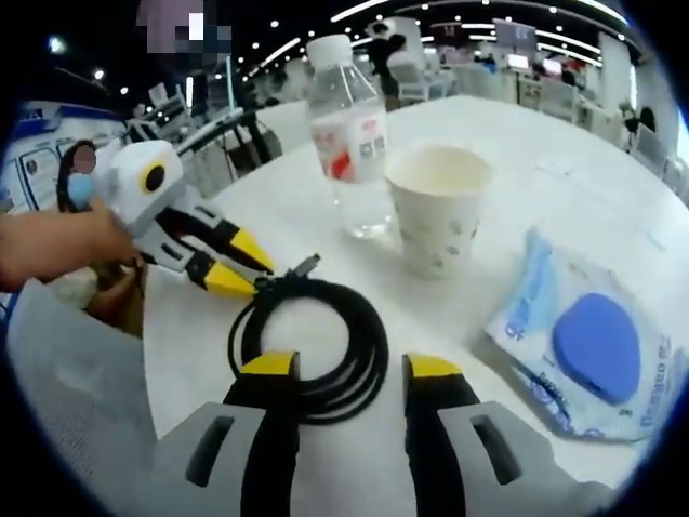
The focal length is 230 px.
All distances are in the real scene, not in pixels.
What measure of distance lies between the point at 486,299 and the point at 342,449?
0.138 m

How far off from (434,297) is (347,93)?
0.520 feet

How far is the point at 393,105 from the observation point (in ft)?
9.189

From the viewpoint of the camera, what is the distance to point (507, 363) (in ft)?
0.346

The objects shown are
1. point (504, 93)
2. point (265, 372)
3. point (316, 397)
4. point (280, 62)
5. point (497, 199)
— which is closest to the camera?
point (265, 372)

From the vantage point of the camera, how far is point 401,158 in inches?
5.81

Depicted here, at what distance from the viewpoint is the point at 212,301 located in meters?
0.207

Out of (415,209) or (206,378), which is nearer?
(415,209)

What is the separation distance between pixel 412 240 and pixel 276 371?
0.378 feet

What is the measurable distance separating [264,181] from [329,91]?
0.985 ft

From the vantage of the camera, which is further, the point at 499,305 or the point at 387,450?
the point at 499,305

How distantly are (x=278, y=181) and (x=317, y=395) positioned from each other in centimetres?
34.9

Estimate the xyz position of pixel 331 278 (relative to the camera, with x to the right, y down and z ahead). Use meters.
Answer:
(-0.011, 0.017, 0.192)

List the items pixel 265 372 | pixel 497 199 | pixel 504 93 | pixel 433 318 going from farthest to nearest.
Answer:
pixel 504 93
pixel 497 199
pixel 433 318
pixel 265 372

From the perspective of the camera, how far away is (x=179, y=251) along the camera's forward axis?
6.35 inches

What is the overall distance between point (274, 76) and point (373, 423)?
5204mm

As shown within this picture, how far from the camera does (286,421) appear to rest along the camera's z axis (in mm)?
65

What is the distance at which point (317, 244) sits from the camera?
227 mm

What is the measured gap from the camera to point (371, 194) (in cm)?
17.9

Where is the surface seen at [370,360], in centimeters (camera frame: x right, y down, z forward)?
(1.6, 6.3, 13.2)

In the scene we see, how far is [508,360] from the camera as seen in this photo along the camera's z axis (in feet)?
0.331

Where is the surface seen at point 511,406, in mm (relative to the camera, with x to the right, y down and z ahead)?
(97, 88, 87)

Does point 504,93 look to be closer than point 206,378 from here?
No
